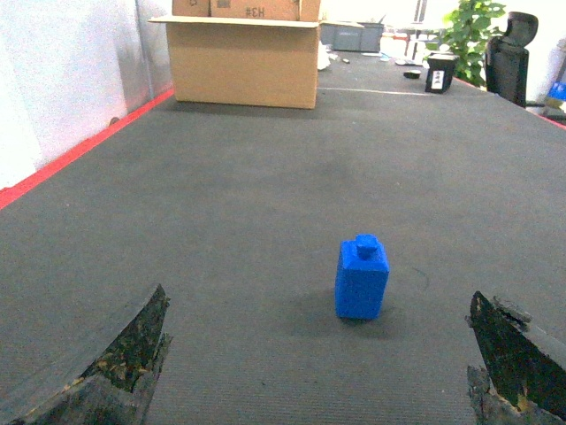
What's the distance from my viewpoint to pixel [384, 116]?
It's about 1130 millimetres away.
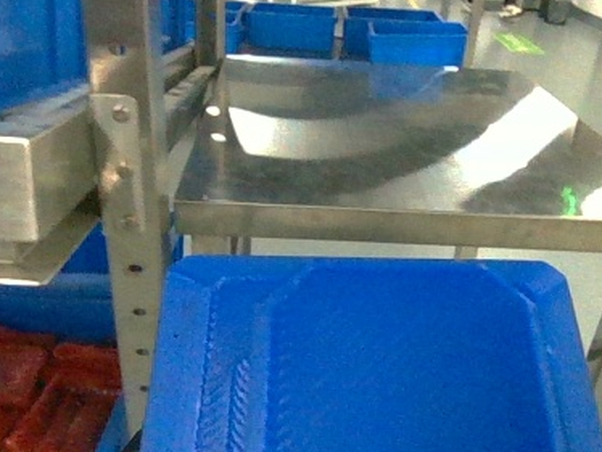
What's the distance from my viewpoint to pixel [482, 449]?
It's about 61 millimetres away.
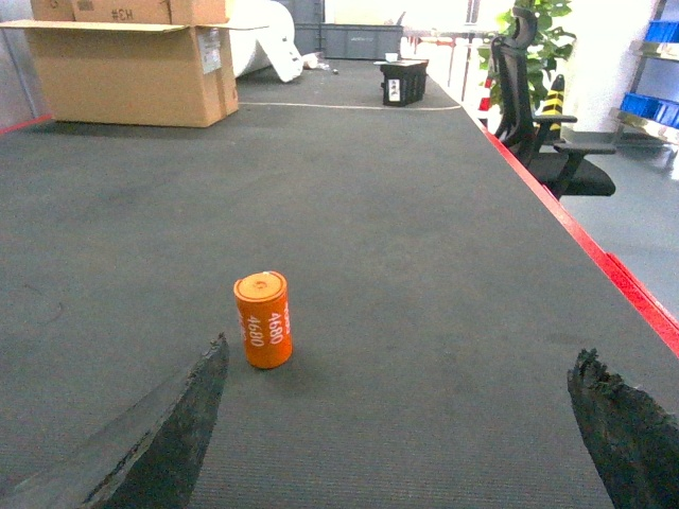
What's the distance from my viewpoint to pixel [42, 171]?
It's about 854 millimetres away.
